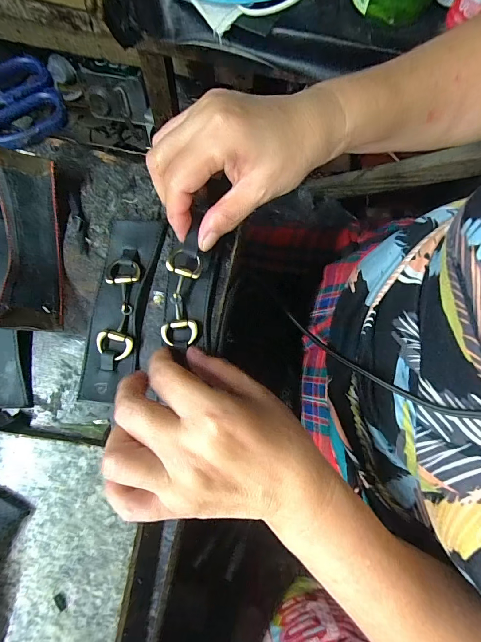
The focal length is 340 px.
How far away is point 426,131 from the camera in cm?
26.6

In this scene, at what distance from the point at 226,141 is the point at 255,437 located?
0.17m

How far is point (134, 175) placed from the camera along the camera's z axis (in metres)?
0.27

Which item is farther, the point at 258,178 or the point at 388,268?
the point at 388,268

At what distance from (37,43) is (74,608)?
0.99m

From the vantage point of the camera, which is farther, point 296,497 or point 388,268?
point 388,268

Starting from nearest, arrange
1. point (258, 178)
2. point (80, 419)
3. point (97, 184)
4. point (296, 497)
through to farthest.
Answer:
point (296, 497), point (258, 178), point (80, 419), point (97, 184)

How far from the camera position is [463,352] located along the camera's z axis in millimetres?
196

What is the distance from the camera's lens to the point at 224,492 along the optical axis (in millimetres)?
182

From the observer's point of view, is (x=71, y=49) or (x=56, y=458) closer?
(x=56, y=458)

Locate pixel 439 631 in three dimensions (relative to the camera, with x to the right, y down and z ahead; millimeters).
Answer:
(112, 174, 187)

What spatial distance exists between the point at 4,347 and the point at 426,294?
302 millimetres

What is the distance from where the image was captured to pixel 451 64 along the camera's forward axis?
0.23 meters

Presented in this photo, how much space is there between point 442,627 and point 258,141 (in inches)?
11.65

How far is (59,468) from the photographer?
0.21 meters

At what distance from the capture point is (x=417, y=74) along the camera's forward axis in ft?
0.77

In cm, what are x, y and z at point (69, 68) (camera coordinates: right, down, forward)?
(-43.4, -64.0, 86.1)

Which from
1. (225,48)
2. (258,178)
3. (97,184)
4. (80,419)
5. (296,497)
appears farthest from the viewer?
(225,48)

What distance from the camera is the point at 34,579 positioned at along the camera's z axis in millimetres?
198

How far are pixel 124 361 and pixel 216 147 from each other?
0.500 feet

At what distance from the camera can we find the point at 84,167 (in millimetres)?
272

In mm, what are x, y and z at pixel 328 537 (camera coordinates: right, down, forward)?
(49, 122, 188)

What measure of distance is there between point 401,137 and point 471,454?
22.9 cm
